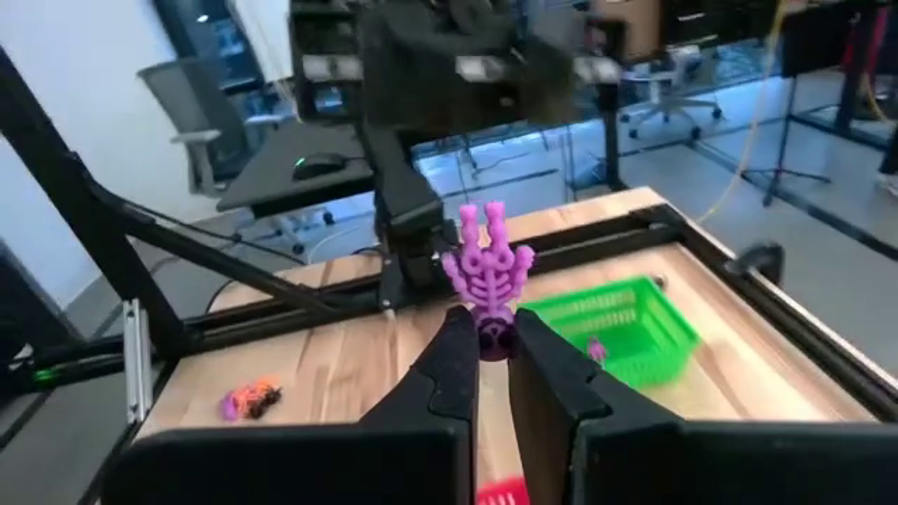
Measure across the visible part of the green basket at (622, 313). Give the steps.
Actual size ≈ 8.7 cm
Edges: (599, 340), (647, 278)
Size in the image = √((647 − 599)² + (340 − 278)²) = 78 px
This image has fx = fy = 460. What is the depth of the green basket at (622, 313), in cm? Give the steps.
Distance = focal length × actual size / size in the image = 460 × 8.7 / 78 = 51.3 cm
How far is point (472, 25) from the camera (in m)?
0.24
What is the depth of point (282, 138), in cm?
134.9
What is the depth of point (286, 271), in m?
0.79
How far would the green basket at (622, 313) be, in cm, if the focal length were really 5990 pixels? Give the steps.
Distance = focal length × actual size / size in the image = 5990 × 8.7 / 78 = 668.1 cm
